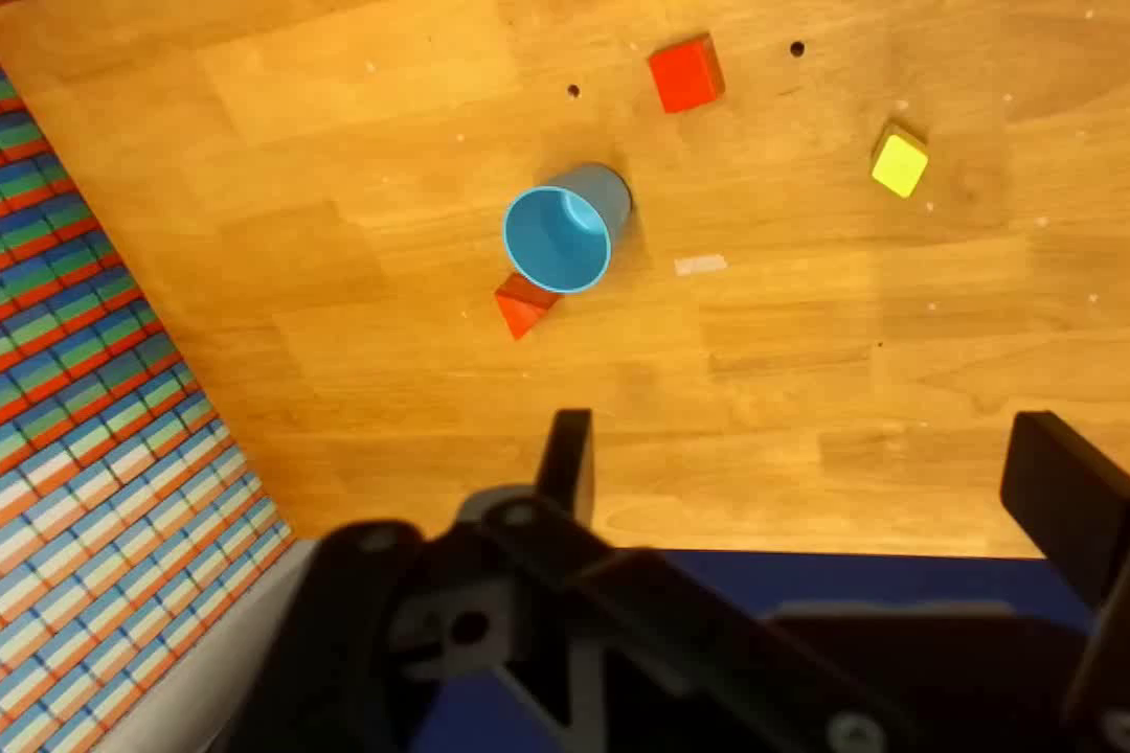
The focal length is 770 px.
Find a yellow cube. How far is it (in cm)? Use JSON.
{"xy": [900, 158], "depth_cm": 47.7}
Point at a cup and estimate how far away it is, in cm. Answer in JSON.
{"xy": [565, 218], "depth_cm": 58.4}
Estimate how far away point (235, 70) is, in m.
0.607
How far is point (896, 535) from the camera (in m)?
0.675
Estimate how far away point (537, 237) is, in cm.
56.6
